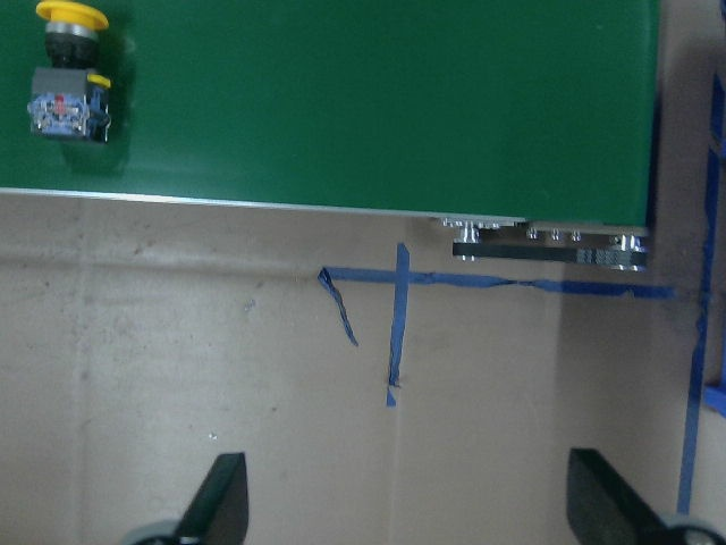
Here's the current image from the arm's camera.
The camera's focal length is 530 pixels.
Input: what is distance of the surface at (253, 311) to the camera
(in meters) Digits only.
Output: 0.417
Input: Give me the depth of the surface at (178, 168). (in meters) Digits only.
Output: 0.343
Input: How long would a straight line from the surface at (674, 57) to the surface at (166, 300) be? (in meters) Digits only.
Output: 0.440
